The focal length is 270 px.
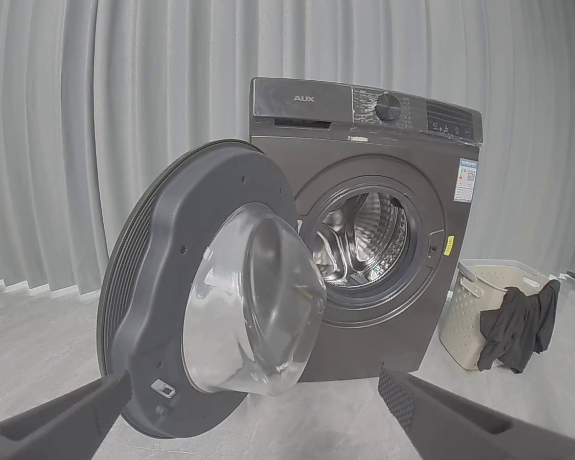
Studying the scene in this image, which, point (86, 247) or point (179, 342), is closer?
point (179, 342)

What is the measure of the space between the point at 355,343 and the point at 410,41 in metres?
1.267

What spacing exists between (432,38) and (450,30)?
0.350ft

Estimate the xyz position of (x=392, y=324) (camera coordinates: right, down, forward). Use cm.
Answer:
(31.2, 27.2, 73.4)

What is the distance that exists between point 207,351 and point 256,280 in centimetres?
9.8

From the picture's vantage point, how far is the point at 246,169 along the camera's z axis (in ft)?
1.097

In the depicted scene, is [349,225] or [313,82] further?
[349,225]

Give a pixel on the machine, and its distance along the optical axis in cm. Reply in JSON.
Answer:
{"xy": [373, 238], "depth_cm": 92.0}

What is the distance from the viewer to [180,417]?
26.1cm

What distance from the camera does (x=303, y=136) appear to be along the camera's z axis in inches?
21.87

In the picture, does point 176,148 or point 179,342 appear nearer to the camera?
point 179,342

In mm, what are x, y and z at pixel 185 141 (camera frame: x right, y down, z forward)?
(-398, -356, 980)

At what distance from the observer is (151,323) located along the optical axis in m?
0.213

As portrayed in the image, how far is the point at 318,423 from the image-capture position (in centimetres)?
63.5

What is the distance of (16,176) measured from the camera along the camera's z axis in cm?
85.8

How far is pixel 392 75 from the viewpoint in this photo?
1.100m

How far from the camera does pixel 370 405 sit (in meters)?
0.706

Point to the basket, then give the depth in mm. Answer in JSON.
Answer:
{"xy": [475, 300], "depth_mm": 818}

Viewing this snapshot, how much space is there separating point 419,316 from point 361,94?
2.043 feet
